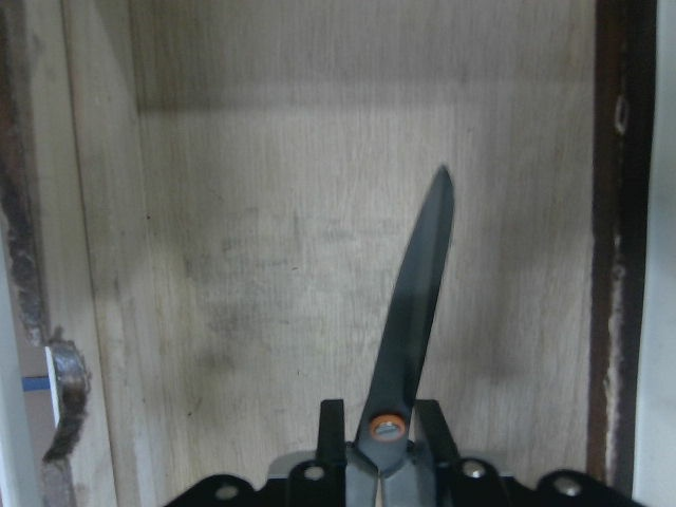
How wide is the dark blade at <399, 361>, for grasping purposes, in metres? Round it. Close to 0.01 metres.
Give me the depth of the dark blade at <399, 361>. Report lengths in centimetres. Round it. Maybe 14 centimetres.
